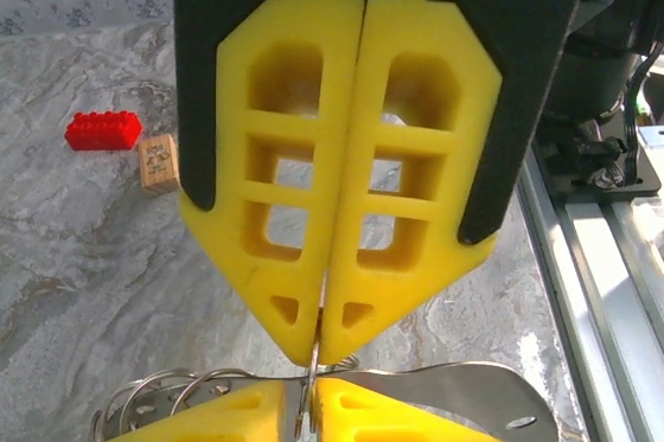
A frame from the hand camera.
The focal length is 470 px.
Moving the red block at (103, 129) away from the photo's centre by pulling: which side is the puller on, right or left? left
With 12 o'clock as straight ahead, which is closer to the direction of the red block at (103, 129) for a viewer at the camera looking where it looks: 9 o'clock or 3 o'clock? 9 o'clock
